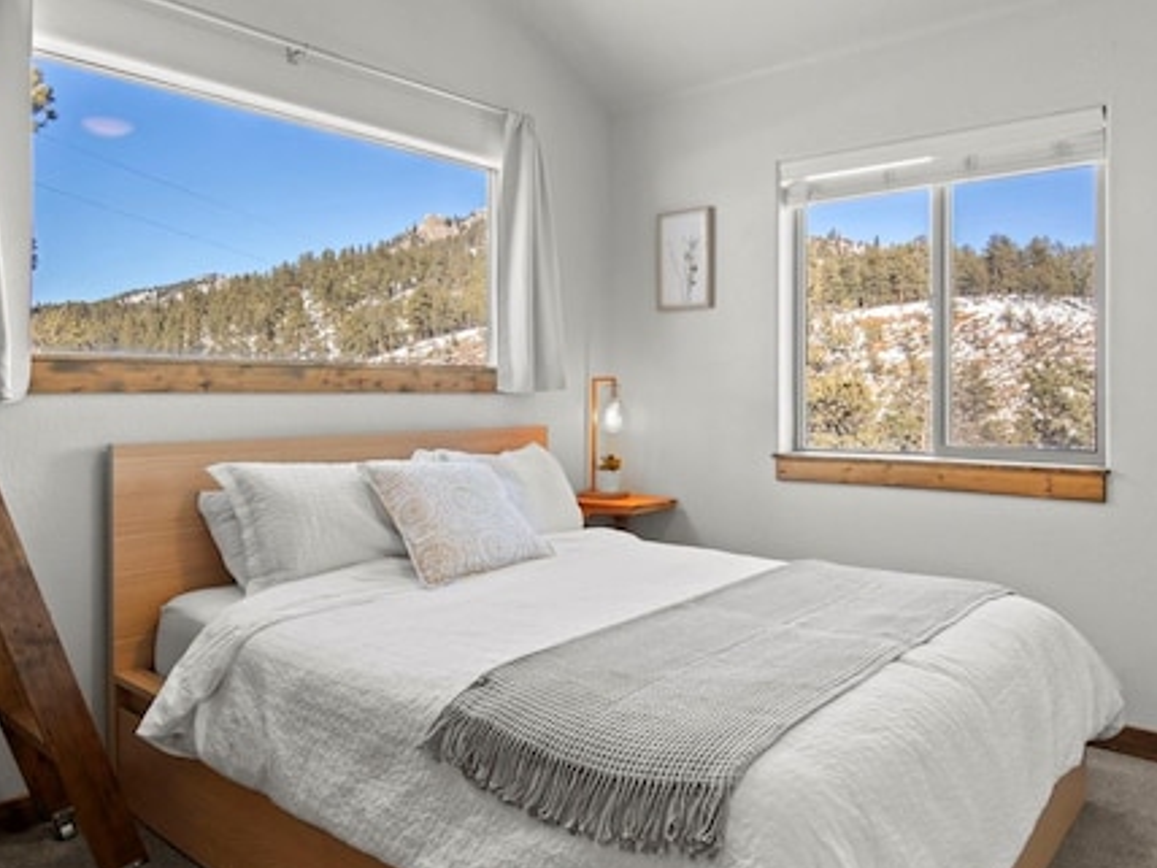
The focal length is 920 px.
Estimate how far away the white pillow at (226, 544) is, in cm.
272.9
